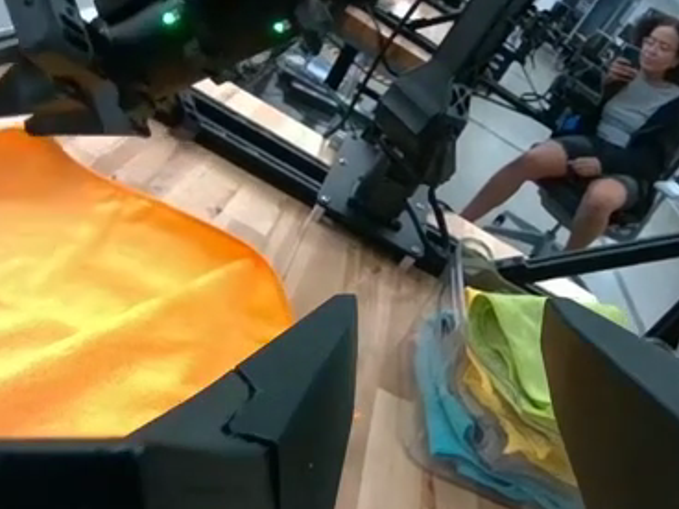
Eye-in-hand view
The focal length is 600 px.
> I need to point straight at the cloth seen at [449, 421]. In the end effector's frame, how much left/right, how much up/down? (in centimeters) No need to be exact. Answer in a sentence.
In the tool frame, pointing the fingers straight at the cloth seen at [449, 421] calls for a shift of 2 centimeters right and 22 centimeters down.
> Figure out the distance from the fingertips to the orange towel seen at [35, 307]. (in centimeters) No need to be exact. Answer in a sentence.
The gap from the gripper tips to the orange towel is around 34 centimeters.
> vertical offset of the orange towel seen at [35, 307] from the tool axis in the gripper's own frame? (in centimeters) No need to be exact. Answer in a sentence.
For the arm to point straight at the orange towel seen at [35, 307], its up/down shift in gripper coordinates is 11 centimeters down.
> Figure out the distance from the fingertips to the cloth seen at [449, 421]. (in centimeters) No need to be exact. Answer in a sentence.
The gap from the gripper tips to the cloth seen at [449, 421] is around 34 centimeters.
